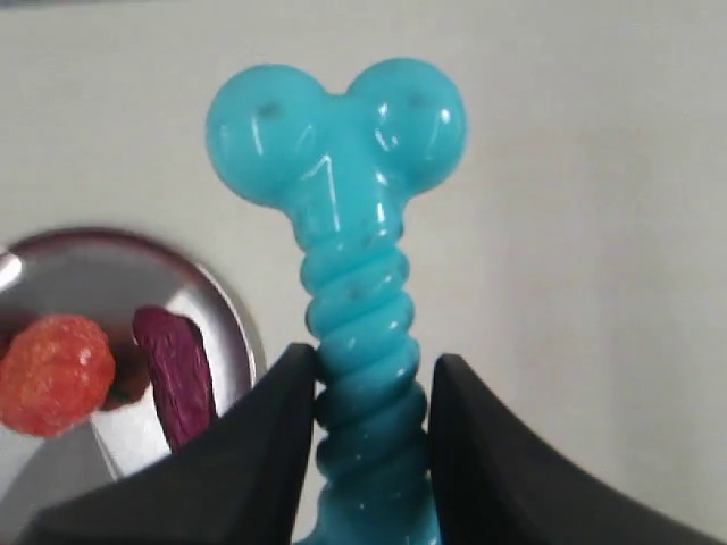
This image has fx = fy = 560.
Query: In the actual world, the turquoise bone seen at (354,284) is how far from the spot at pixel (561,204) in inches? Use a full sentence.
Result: The 3D distance between the turquoise bone seen at (354,284) and the spot at pixel (561,204) comes to 13.9 inches.
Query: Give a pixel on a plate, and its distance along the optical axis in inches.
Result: (226,298), 16.2 inches
